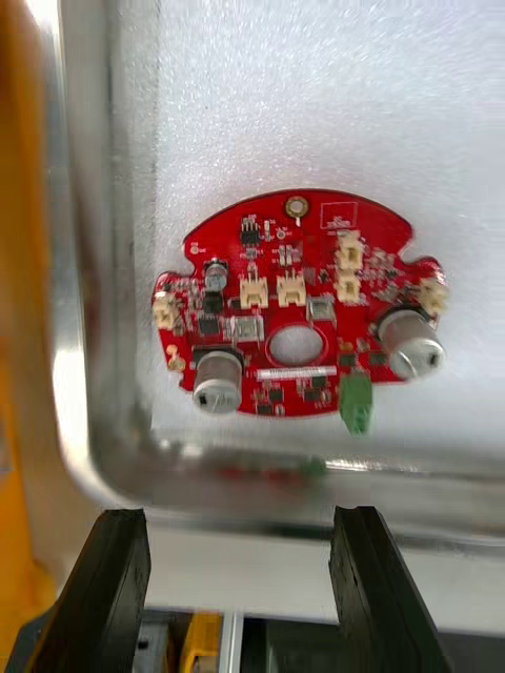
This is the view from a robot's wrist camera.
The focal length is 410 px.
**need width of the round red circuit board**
I'd put it at 0.089 m.

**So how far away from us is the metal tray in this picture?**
Close to 0.136 m.

